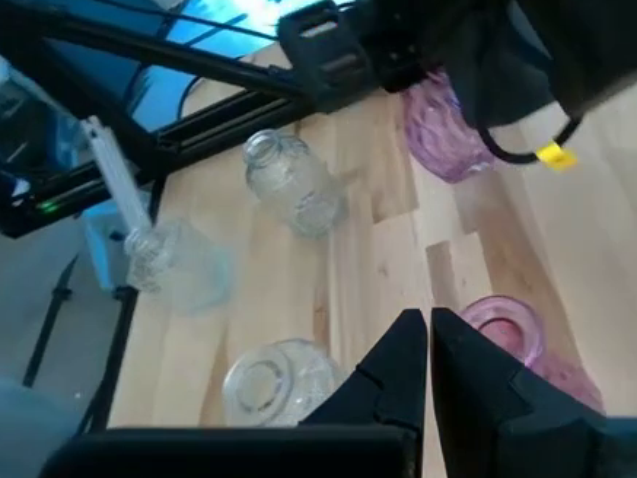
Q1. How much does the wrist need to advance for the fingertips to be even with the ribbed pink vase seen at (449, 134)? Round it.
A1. 0.23 meters

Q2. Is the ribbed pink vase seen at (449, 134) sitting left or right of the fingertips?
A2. right

